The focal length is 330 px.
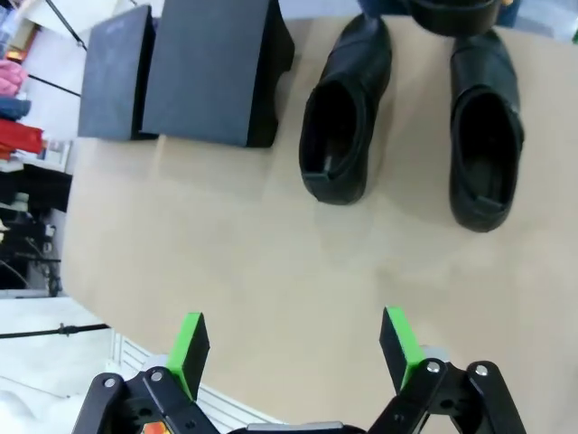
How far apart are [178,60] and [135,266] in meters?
0.360

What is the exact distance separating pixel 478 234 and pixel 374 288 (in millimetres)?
138

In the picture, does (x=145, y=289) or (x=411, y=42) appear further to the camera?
(x=145, y=289)

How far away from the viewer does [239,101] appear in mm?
387

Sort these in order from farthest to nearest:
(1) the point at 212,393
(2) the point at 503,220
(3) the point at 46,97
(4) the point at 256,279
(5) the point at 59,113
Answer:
1. (3) the point at 46,97
2. (5) the point at 59,113
3. (1) the point at 212,393
4. (4) the point at 256,279
5. (2) the point at 503,220

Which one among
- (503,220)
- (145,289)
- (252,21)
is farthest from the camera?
(145,289)

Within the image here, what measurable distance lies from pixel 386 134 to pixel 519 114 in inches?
6.83

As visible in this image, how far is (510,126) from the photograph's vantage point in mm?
244

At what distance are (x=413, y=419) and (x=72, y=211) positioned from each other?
808mm

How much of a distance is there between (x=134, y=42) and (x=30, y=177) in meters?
1.443

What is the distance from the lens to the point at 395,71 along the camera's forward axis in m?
0.377

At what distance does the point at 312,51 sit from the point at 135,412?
47.1 centimetres

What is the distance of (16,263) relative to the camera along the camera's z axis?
90.49 inches

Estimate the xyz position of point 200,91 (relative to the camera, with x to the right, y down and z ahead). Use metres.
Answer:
(-0.118, -0.181, 0.413)

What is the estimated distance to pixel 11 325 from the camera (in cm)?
112.6

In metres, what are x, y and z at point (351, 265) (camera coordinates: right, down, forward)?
(0.079, 0.050, 0.387)

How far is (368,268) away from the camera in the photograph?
0.378 metres

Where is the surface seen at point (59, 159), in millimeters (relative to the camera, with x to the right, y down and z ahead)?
(-2047, -578, 2411)

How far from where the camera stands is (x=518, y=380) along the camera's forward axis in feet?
0.929

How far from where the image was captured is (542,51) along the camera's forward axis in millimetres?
286

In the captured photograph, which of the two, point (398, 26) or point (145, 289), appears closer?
point (398, 26)

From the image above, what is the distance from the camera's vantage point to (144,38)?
0.453 meters

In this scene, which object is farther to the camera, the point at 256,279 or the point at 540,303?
the point at 256,279
